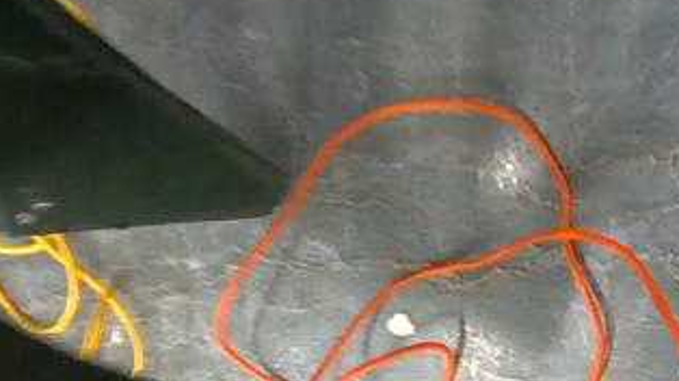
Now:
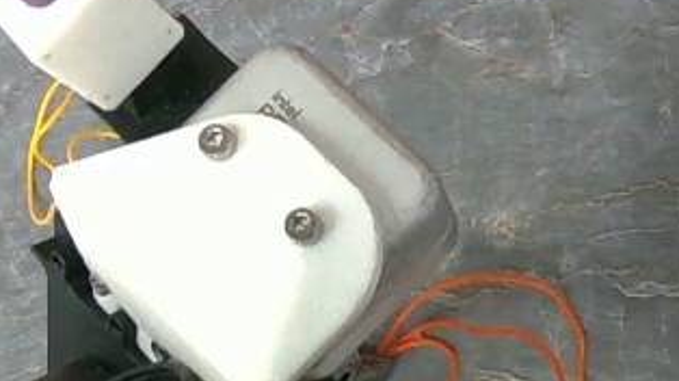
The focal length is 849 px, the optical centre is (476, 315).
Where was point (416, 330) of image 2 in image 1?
hidden
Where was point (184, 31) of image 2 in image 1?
moved
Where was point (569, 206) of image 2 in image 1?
[621, 163]
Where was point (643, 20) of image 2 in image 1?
out of view
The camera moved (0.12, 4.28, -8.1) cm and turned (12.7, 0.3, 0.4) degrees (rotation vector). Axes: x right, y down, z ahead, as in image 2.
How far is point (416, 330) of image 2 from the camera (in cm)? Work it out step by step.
In image 1: hidden, so can't triangulate
Depth by eye ≈ 29.3 cm
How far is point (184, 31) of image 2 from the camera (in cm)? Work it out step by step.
In image 1: it moved, so can't triangulate
Depth by eye ≈ 13.2 cm
